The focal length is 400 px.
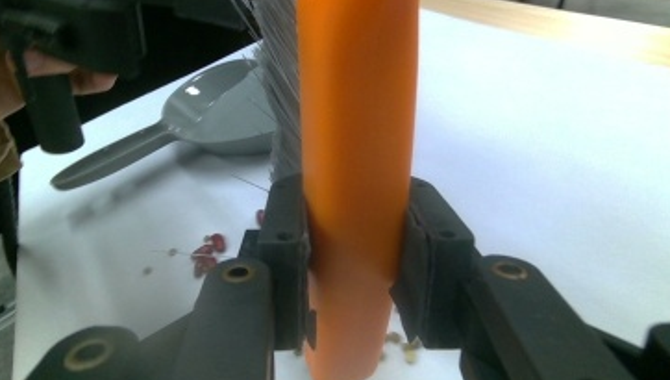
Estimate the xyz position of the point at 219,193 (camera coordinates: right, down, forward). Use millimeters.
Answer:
(-94, 3, 322)

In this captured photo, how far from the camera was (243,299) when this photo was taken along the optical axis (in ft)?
0.205

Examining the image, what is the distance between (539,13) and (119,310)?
1.678ft

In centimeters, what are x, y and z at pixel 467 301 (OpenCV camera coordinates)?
(2.4, 2.0, 7.4)

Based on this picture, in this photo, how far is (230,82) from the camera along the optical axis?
44.6cm

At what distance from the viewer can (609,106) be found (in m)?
0.299

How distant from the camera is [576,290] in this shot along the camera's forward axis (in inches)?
8.17

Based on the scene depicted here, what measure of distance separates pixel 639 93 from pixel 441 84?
143 mm

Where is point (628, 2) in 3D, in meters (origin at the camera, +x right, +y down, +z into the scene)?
(1.191, -0.762, 1.686)

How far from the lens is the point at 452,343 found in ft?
0.265

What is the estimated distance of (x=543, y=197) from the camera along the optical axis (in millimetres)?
253

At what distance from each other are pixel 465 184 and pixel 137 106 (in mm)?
395

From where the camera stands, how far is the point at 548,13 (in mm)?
461

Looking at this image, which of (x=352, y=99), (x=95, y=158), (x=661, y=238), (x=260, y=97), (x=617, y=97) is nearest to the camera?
(x=352, y=99)

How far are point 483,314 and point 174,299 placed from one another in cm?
23.2

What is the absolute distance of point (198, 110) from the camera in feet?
1.342

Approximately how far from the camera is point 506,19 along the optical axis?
18.50 inches

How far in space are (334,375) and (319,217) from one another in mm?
49

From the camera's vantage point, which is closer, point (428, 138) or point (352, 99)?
point (352, 99)

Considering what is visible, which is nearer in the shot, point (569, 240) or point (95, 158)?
point (569, 240)

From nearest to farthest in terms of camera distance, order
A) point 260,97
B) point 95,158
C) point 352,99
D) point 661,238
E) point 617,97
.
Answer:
point 352,99 < point 661,238 < point 617,97 < point 95,158 < point 260,97

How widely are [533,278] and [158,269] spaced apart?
0.263 meters
